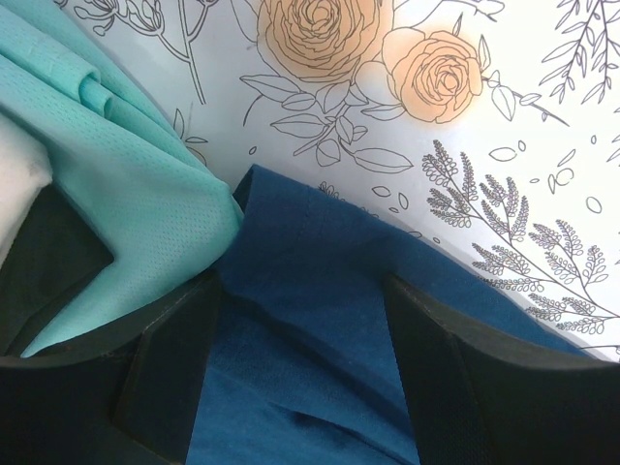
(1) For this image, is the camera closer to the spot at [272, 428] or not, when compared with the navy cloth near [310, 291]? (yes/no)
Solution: No
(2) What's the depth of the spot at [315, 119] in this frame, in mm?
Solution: 127 mm
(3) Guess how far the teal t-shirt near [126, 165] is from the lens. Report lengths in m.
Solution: 0.11 m
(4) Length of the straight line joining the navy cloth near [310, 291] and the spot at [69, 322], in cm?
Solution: 9 cm
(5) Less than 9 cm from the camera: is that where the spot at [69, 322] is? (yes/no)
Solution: No
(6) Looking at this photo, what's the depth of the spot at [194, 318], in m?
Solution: 0.12 m
